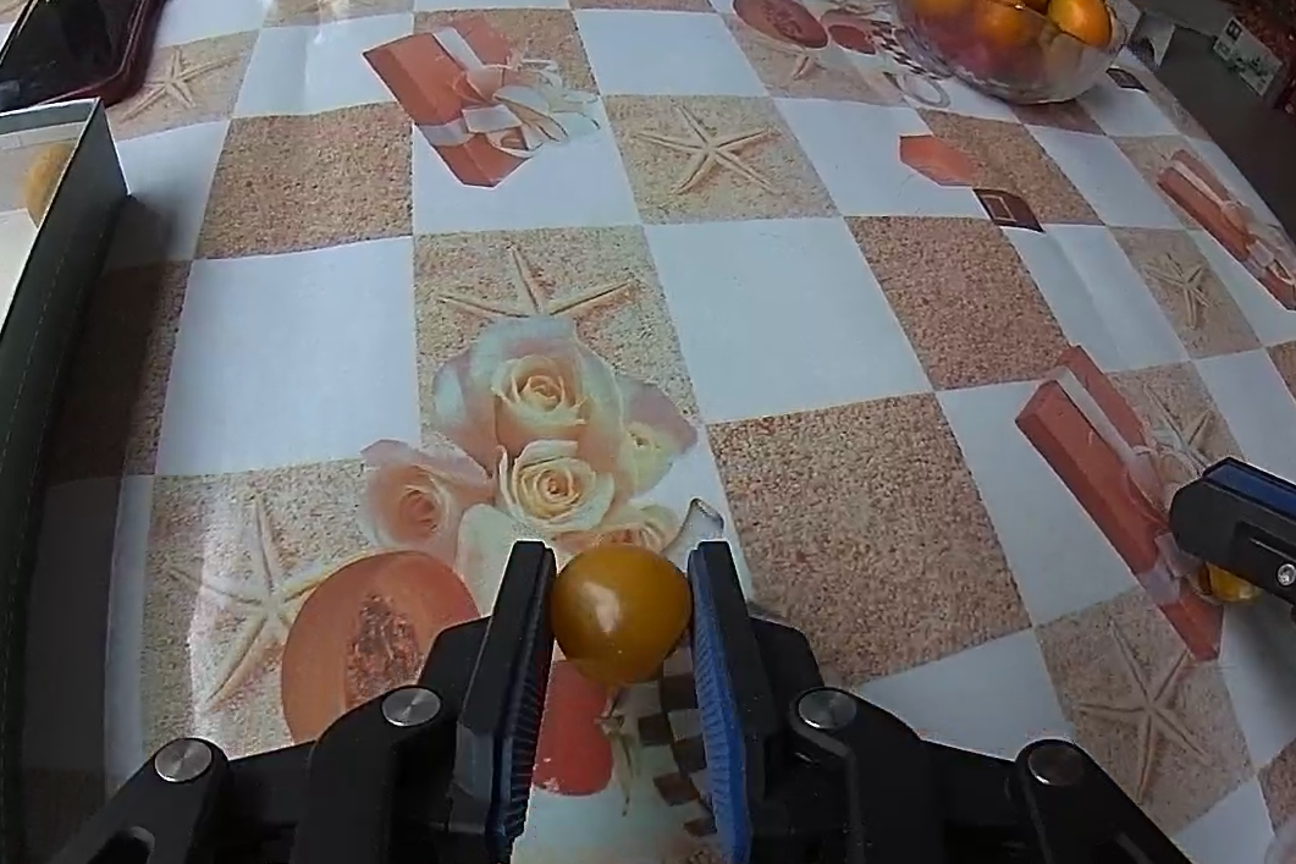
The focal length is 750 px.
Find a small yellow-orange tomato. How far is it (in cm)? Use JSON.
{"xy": [621, 612], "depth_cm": 10.9}
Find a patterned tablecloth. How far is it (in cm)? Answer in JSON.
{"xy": [737, 268], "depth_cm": 20.4}
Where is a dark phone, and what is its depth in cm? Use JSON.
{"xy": [78, 23], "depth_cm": 23.9}
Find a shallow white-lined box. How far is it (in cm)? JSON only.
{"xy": [3, 417], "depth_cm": 11.5}
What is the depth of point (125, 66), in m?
0.222
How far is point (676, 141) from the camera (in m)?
0.236
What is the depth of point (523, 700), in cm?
8.5
